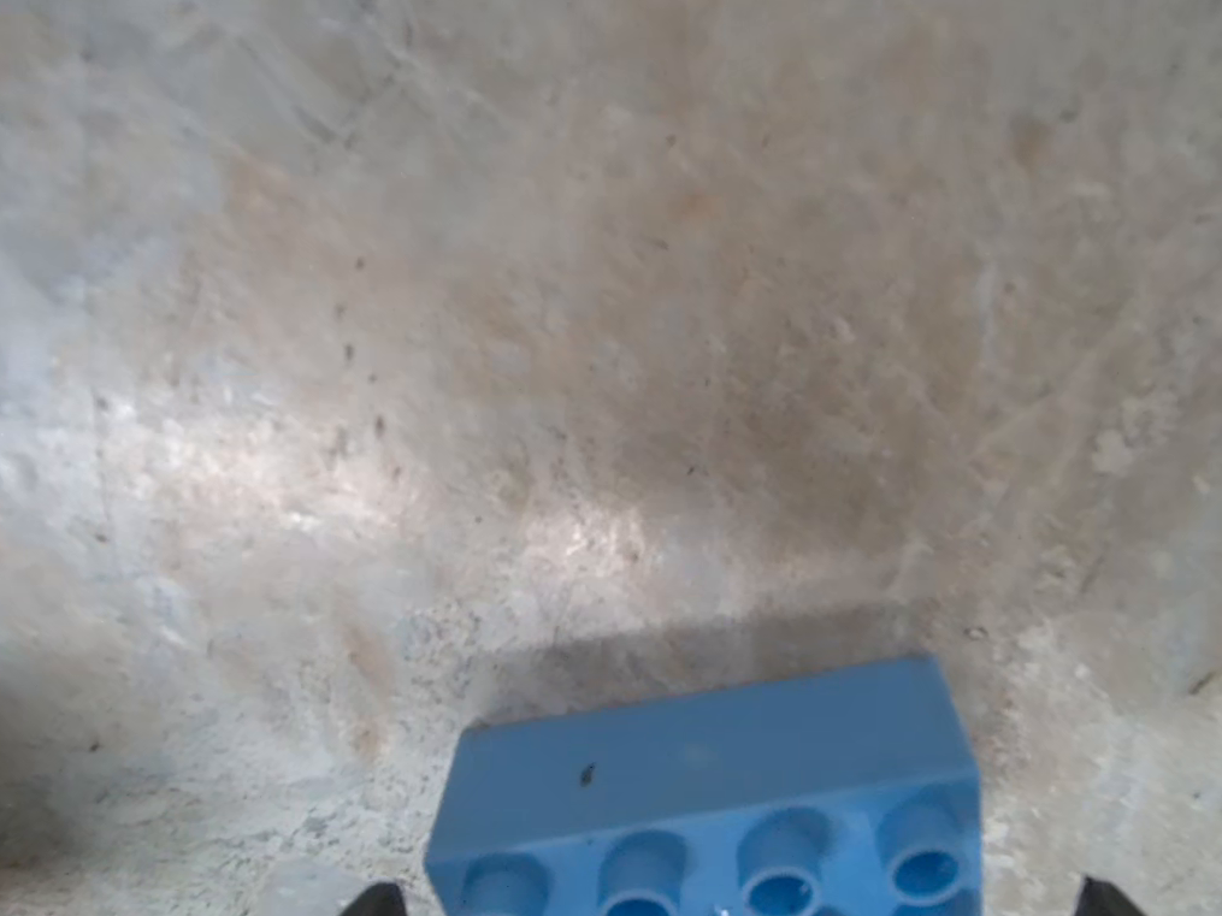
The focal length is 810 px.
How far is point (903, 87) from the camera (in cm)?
7.9
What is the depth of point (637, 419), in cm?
9.2
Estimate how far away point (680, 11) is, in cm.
7.5
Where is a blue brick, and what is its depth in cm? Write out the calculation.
Position in the image: (678, 852)
Edge pixels: (443, 905), (978, 816)
Span in pixels = √((978 − 443)² + (905 − 816)²) = 542 px
Physical span ≈ 6.2 cm
Depth = focal length × physical span / span in pixels = 810 × 6.2 / 542 = 9.3 cm
